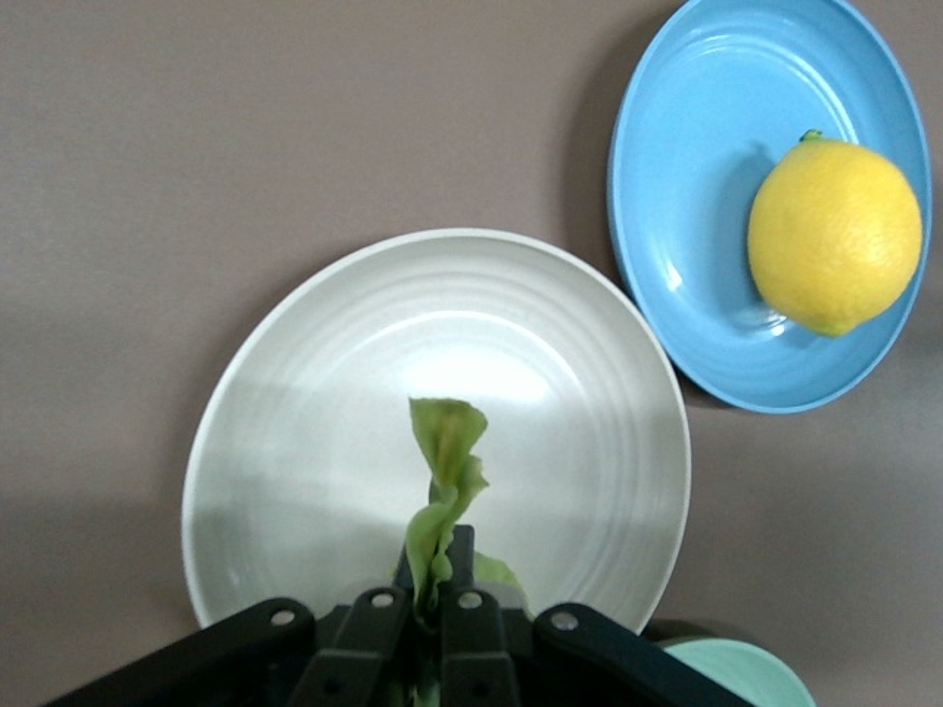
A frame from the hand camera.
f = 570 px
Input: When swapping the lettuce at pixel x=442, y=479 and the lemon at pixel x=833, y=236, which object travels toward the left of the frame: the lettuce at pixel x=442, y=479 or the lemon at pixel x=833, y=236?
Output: the lemon
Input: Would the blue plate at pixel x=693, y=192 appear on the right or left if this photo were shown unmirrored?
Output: right
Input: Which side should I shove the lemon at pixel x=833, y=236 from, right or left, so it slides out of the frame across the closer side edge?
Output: left
